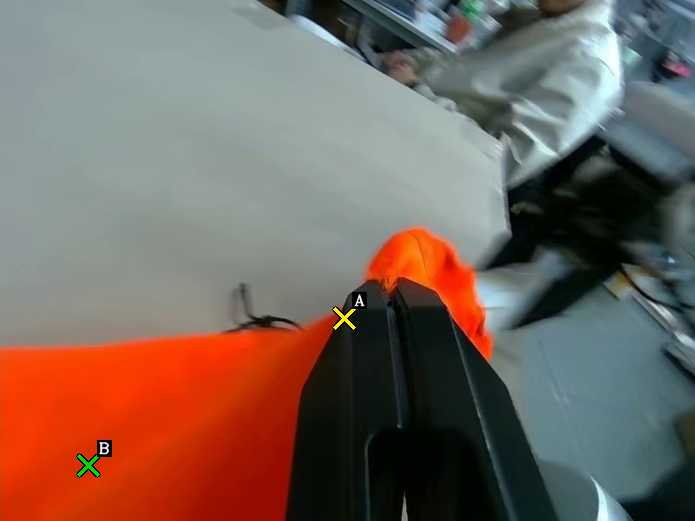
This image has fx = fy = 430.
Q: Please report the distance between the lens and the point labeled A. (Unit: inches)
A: 3.0 inches.
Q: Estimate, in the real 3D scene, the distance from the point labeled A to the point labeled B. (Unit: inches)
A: 4.5 inches.
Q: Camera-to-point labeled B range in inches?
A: 5.3 inches.
